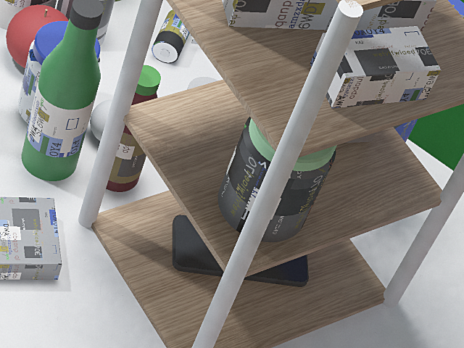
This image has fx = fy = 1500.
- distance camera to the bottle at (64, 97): 5 ft.
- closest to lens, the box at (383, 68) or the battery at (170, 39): The box.
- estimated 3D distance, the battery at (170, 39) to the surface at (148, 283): 1 ft.
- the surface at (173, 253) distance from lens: 5 ft.
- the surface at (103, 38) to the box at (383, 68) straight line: 2 ft.
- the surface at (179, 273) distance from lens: 5 ft.
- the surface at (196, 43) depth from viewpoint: 6 ft.
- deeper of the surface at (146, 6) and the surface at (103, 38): The surface at (103, 38).
